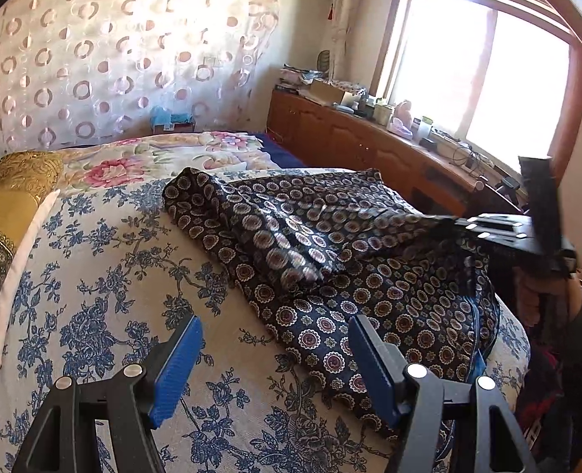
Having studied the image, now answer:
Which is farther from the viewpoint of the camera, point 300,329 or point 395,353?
point 300,329

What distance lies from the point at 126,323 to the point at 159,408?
12.2 cm

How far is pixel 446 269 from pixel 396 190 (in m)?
1.209

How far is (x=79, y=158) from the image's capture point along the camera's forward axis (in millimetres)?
849

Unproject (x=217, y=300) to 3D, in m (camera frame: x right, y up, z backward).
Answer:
(-0.057, -0.049, -0.190)

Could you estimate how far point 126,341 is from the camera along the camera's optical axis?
14.0cm

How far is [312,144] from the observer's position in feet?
5.990

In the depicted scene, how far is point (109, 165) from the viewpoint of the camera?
2.845 ft

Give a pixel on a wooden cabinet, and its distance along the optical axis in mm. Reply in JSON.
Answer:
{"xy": [365, 141], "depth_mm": 1461}

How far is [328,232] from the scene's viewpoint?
0.895 feet

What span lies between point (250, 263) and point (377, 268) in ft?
0.401

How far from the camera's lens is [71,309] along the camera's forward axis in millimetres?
140

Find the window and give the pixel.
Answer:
(482, 70)

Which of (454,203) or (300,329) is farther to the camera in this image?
(454,203)

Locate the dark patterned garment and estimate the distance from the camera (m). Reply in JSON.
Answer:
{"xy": [323, 267], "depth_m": 0.213}

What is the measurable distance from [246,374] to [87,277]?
0.156m

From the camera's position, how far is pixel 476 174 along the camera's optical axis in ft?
3.882

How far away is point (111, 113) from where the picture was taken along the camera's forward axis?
1378 mm

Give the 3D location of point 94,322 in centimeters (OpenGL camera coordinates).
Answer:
(-14.4, -6.0, -14.1)

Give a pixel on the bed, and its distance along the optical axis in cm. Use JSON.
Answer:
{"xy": [122, 267], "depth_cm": 18.8}

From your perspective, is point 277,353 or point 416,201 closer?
point 277,353
